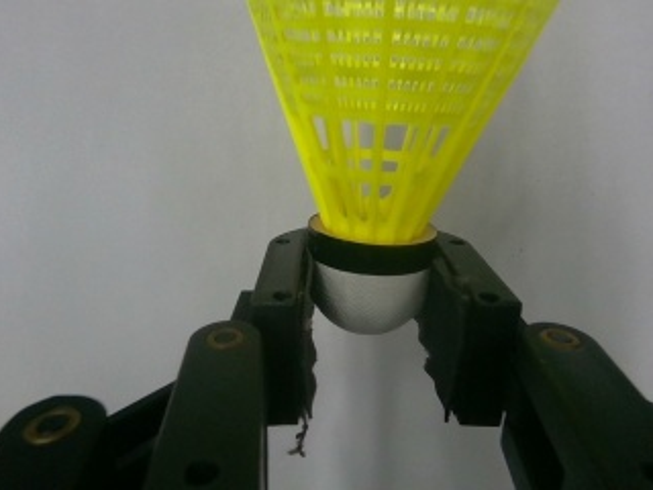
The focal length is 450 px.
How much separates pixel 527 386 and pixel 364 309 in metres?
0.03

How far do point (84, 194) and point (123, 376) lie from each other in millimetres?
66

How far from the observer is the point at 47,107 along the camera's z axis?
158 millimetres

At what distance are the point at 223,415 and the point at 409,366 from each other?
0.11m

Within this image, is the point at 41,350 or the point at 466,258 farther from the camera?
the point at 41,350

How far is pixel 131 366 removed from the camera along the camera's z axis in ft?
0.51

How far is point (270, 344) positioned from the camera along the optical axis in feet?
0.23

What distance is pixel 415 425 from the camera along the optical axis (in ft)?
0.50

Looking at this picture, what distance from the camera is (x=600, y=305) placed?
15.5 centimetres

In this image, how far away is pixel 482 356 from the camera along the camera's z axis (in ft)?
0.23

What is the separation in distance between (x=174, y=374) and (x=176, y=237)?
0.157 ft

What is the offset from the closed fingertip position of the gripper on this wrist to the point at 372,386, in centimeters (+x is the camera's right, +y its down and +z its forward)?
(0.8, 4.3, 4.1)

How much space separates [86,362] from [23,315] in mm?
28

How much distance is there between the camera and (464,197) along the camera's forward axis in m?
0.16

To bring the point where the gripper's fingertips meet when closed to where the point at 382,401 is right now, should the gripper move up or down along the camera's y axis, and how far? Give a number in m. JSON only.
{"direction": "down", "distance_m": 0.048}

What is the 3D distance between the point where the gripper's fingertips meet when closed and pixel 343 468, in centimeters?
8.1

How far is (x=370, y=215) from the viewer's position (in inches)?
2.76

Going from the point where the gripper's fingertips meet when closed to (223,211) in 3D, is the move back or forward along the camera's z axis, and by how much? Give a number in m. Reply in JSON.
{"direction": "forward", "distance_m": 0.044}

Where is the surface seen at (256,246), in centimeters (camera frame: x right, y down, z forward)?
(-2.5, 0.0, 15.6)

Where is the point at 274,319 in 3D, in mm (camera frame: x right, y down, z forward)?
(-8, 11, 68)

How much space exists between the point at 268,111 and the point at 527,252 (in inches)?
4.09

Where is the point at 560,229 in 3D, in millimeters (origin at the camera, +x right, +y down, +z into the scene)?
(82, -5, 156)

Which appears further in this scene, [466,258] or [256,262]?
[256,262]

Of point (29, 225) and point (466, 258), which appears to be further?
point (29, 225)

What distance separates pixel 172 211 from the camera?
15.6 centimetres
